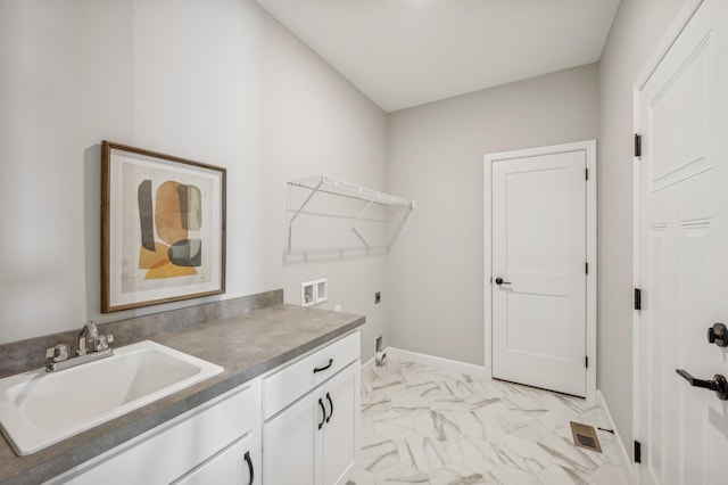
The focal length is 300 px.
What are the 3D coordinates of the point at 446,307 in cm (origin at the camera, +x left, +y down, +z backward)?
(-82, 65, -302)

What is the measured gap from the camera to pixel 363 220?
2.91 meters

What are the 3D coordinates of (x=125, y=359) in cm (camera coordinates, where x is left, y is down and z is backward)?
(86, 42, -109)

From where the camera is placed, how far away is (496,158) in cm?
275

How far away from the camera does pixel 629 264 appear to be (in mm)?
1601

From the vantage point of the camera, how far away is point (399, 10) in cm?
184

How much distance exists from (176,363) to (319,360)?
0.53m

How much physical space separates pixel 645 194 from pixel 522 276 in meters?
1.37

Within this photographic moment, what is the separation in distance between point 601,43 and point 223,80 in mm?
2565

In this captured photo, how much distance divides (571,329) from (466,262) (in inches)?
38.8

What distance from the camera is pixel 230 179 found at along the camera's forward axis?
164 centimetres

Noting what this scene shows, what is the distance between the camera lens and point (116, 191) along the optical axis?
1.18 meters

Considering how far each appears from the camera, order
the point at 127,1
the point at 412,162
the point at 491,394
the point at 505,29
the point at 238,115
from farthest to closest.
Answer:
the point at 412,162
the point at 491,394
the point at 505,29
the point at 238,115
the point at 127,1

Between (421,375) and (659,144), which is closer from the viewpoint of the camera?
(659,144)

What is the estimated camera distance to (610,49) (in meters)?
2.02

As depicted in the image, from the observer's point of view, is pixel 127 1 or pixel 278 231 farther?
pixel 278 231

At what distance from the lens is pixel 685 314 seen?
1035 millimetres

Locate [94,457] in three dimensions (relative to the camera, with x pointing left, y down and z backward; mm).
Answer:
(575, 459, -647)

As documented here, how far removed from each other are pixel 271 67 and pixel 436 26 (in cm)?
111

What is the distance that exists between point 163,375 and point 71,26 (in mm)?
1291

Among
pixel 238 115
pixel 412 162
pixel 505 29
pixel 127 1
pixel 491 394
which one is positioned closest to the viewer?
pixel 127 1

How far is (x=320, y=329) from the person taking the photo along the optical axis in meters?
1.39

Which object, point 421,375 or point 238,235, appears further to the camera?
point 421,375
